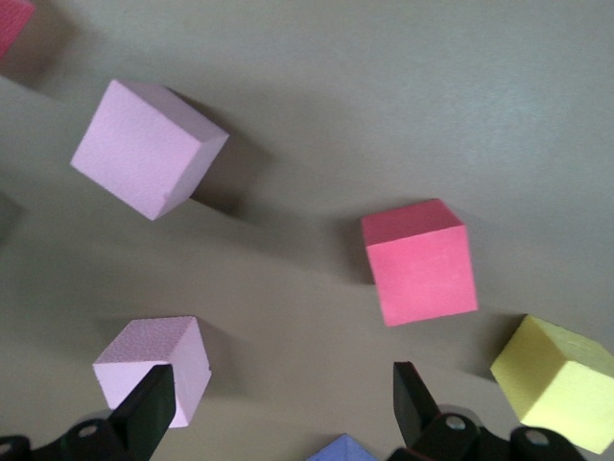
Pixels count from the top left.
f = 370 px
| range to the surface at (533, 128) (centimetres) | 25.0 |
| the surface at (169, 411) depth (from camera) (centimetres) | 14.3 |
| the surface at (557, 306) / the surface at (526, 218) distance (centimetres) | 8.0 |
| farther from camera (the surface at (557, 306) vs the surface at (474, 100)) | surface at (557, 306) |
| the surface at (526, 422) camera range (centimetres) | 25.9 |
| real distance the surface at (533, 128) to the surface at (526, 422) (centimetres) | 20.4 |
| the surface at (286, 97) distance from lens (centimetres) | 25.7 |
